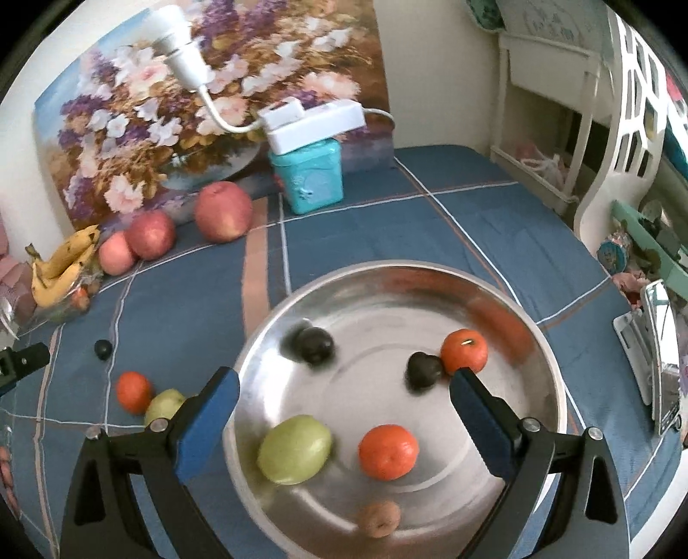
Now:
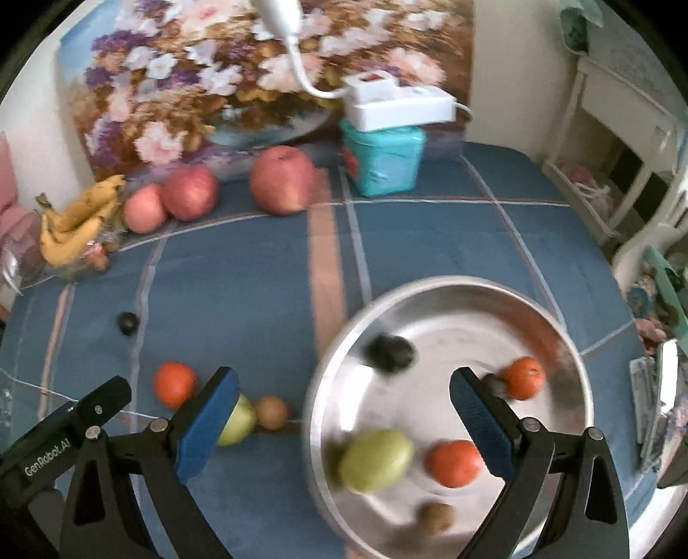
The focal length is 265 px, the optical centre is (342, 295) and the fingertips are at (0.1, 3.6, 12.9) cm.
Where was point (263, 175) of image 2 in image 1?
[202, 208]
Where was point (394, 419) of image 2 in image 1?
[320, 409]
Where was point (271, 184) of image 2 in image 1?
[209, 215]
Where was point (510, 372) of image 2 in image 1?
[444, 347]
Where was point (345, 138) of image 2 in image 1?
[272, 165]
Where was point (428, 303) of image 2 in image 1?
[344, 292]
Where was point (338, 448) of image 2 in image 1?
[256, 440]
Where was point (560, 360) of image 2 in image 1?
[510, 329]
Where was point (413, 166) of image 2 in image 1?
[336, 176]
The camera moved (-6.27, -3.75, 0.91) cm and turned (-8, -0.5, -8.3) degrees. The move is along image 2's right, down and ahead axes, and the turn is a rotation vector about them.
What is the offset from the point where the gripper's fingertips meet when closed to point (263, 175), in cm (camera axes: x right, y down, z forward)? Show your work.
In image 1: (202, 208)
Lens distortion: too large to triangulate
Estimated depth ≈ 24.5 cm
Right of the camera ≈ -8.2 cm
Down from the camera ≈ -12.5 cm
From the fingertips = (right, down, depth) - fingertips = (-8.2, -12.5, 24.5) - (0.1, 3.6, 12.9) = (-8.3, -16.1, 11.6) cm
Is that point where the fingertips would close? no
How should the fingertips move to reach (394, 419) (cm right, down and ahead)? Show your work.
In image 1: (320, 409)
Lens distortion: too large to triangulate
Estimated depth ≈ 17.9 cm
Right of the camera ≈ 3.9 cm
Down from the camera ≈ 9.2 cm
From the fingertips = (right, down, depth) - fingertips = (3.9, 9.2, 17.9) - (0.1, 3.6, 12.9) = (3.8, 5.6, 5.0) cm
Is that point where the fingertips would close? no
